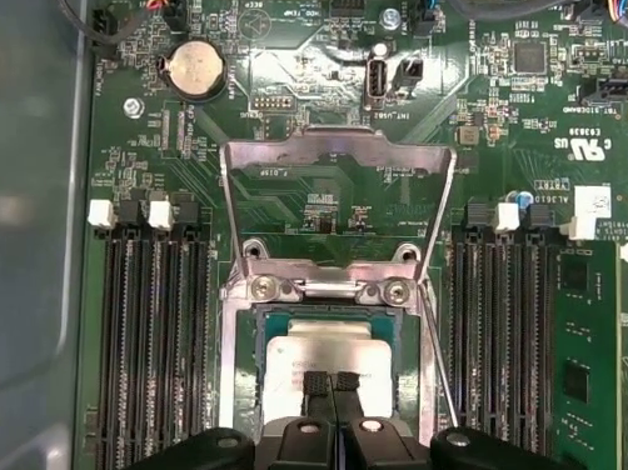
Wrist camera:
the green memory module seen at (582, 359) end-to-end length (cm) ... 7
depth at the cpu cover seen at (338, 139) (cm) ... 18
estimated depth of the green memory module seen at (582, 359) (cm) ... 15
